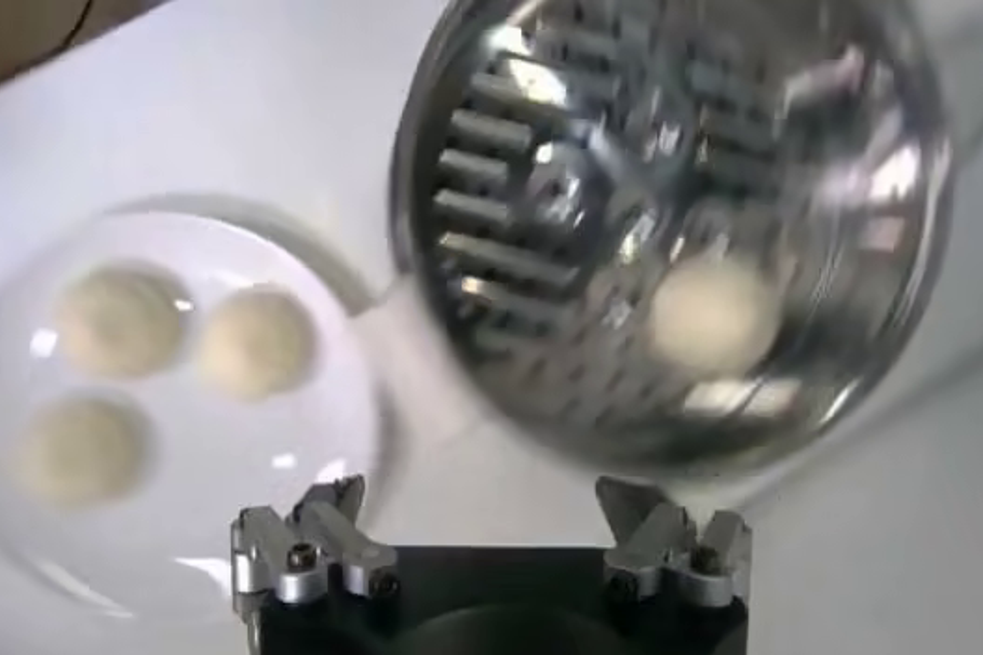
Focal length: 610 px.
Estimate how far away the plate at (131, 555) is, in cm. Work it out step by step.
Real span ~ 32.5 cm
Opposite edges: (7, 553), (303, 265)
Apparent span = sqrt((303 - 7)**2 + (553 - 265)**2) = 413 px
Depth = focal length * real span / apparent span = 610 * 32.5 / 413 = 48.0 cm
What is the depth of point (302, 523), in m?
0.172
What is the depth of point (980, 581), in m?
0.622
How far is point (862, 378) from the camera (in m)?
0.333
